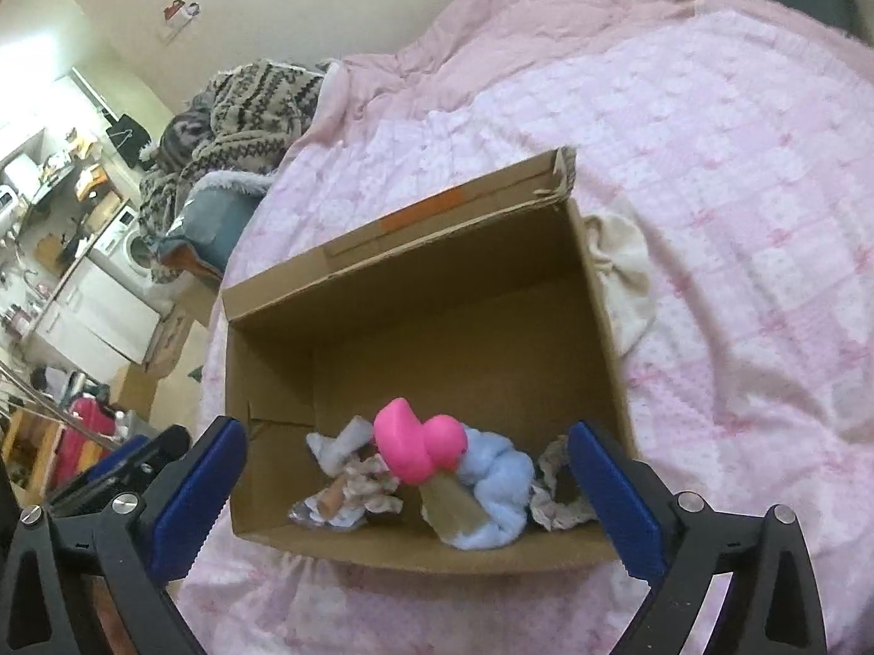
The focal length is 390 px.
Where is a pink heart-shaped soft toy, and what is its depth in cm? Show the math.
Pixel: (415, 450)
Endpoints: (374, 429), (459, 461)
Size in pixels = sqrt((459 - 374)^2 + (461 - 429)^2) = 91 px
True size: about 4.8 cm
Distance = focal length * true size / size in pixels = 390 * 4.8 / 91 = 20.6 cm
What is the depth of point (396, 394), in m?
0.325
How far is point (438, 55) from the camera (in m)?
1.126
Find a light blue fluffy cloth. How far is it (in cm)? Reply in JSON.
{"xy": [492, 469], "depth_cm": 20.4}
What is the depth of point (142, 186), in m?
0.988
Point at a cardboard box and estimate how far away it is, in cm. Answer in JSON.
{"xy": [464, 304], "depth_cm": 31.4}
